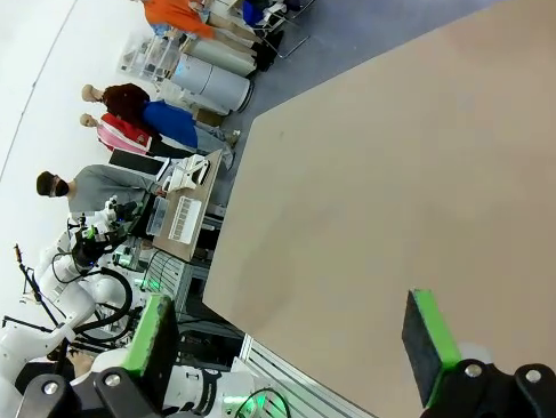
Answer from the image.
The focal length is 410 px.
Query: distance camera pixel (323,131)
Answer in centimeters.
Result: Its depth is about 86.2 centimeters.
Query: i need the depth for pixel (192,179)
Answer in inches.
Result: Roughly 90.0 inches from the viewpoint.
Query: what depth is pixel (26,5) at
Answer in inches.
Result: Looks like 136.5 inches.
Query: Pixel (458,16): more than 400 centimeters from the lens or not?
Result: no
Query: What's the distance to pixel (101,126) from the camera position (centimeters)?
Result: Pixel (101,126) sits about 353.5 centimeters away.
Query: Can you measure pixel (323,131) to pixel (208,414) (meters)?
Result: roughly 0.774 meters
